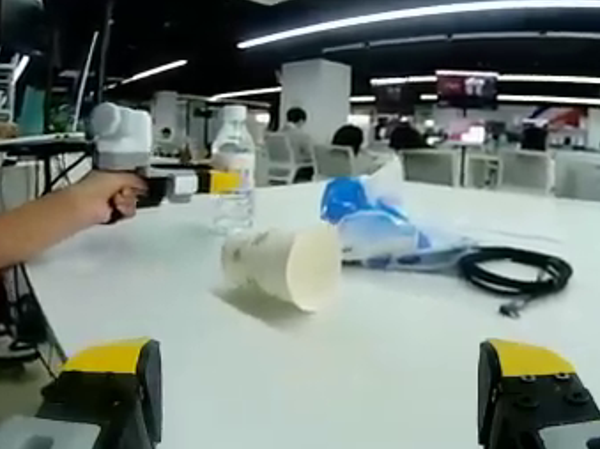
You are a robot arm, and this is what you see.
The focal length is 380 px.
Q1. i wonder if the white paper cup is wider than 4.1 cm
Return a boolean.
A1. True

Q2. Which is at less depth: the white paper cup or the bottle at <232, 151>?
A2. white paper cup

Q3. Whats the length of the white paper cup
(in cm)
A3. 10.0

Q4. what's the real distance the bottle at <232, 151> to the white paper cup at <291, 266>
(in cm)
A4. 26.8

